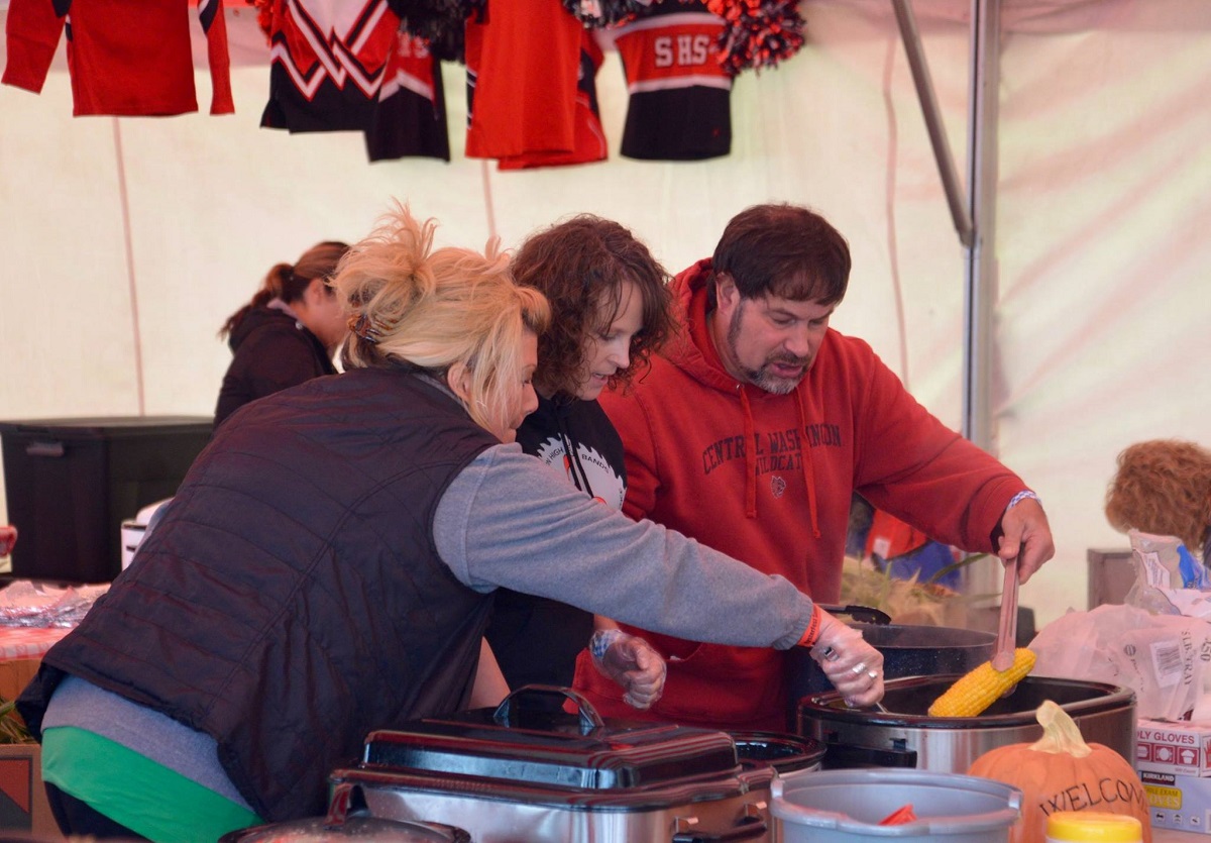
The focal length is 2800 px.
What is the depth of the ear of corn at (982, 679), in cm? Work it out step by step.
Edge pixels: (937, 717), (1028, 648)
Physical size ≈ 15.0 cm
Apparent size = sqrt((1028 - 937)^2 + (717 - 648)^2) = 114 px
Depth = focal length * physical size / apparent size = 2800 * 15.0 / 114 = 368.4 cm
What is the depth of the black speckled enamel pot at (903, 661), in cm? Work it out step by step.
Edge pixels: (785, 674), (995, 634)
Physical size ≈ 31.6 cm
Apparent size = sqrt((995 - 785)^2 + (674 - 634)^2) = 214 px
Depth = focal length * physical size / apparent size = 2800 * 31.6 / 214 = 413.5 cm
